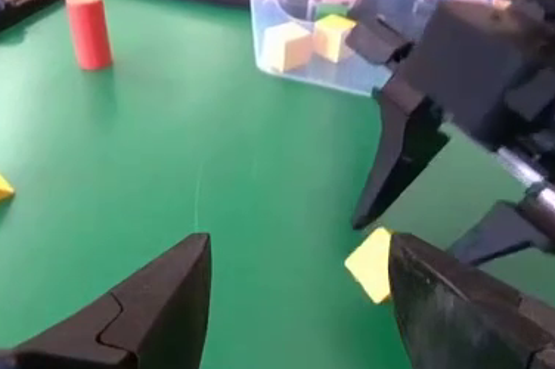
Tell me the distance from the viewpoint to the yellow cube near (285, 43). (in mm)

The yellow cube near (285, 43) sits about 404 mm away.

Determine the physical width of the yellow cube near (285, 43). (in mm)

Best guess: 43 mm.

how far away is the red cylinder from the camera in this shot
(in mm)

The depth is 399 mm.

